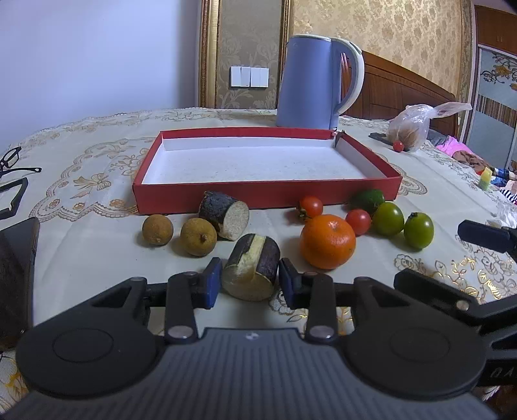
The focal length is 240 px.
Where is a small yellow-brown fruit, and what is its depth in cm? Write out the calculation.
Pixel: (157, 228)
Edge pixels: (157, 214), (157, 245)
Size in the image = 245 - 214 = 31 px
Physical size: about 2.5 cm
Depth = focal length * physical size / size in the image = 240 * 2.5 / 31 = 19.4 cm
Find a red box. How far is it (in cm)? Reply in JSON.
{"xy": [280, 165], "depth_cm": 34.1}
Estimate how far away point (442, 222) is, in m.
0.240
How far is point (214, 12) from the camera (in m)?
0.712
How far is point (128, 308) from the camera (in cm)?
6.9
